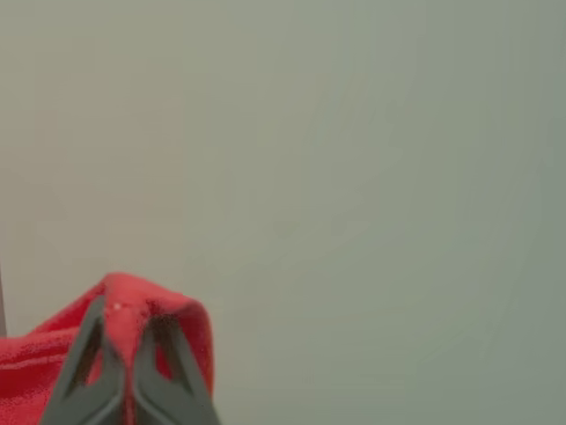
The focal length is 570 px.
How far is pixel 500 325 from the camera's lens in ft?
1.55

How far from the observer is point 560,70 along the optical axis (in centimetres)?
42.8

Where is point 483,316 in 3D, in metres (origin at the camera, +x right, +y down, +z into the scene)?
(0.141, 0.078, 0.468)

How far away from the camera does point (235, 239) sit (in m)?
0.42

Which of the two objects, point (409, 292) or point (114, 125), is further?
point (409, 292)

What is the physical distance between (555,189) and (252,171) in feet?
0.66

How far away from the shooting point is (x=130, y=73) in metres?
0.38

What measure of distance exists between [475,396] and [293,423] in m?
0.14

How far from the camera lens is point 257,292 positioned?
43.6cm

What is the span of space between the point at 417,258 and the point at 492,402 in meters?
0.14

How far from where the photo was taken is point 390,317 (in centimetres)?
45.8

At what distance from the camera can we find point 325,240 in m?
0.43

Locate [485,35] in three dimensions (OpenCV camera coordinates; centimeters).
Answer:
(12.0, -10.8, 41.3)

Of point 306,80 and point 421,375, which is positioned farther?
point 421,375

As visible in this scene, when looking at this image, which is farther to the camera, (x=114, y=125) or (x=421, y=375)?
(x=421, y=375)

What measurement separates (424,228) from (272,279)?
10.8 cm

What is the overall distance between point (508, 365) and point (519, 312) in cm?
4.4

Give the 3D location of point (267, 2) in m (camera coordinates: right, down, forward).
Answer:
(-0.011, -0.131, 0.385)

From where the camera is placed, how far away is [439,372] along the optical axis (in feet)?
1.56

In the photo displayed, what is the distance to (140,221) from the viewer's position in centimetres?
40.7

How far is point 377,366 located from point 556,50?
24.1 cm
